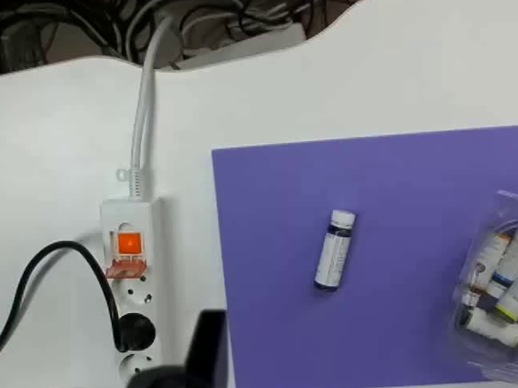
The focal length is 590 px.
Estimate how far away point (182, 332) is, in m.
0.612
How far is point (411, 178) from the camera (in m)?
0.564
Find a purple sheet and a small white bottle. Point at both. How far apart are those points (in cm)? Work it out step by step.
Purple sheet: pixel (276, 218), depth ≈ 57.7 cm
Small white bottle: pixel (333, 251), depth ≈ 56.2 cm
Gap in the image plane ≈ 6.4 cm
Depth gap = 57.7 - 56.2 = 1.5 cm
Distance = sqrt(gap in the image plane^2 + depth gap^2) = sqrt(6.4^2 + 1.5^2) = 6.6 cm
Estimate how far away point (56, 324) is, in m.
0.612
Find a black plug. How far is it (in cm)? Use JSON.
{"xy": [135, 332], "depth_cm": 56.4}
